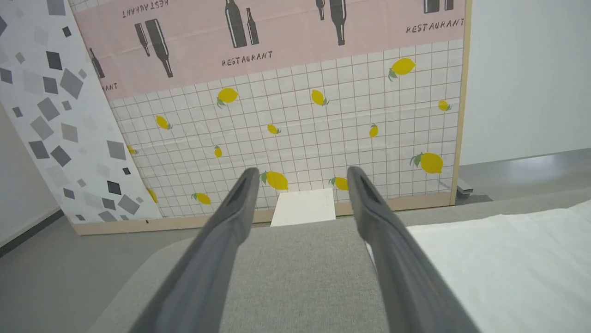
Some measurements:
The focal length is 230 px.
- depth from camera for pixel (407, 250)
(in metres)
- approximately 0.077 metres
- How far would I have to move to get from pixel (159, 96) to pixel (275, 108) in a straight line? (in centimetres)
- approximately 43.4 centimetres
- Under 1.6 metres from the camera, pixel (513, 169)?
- yes
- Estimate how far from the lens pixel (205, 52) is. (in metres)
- approximately 0.758 metres
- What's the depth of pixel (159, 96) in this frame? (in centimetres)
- approximately 82.8 centimetres
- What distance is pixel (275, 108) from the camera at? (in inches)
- approximately 32.1 inches
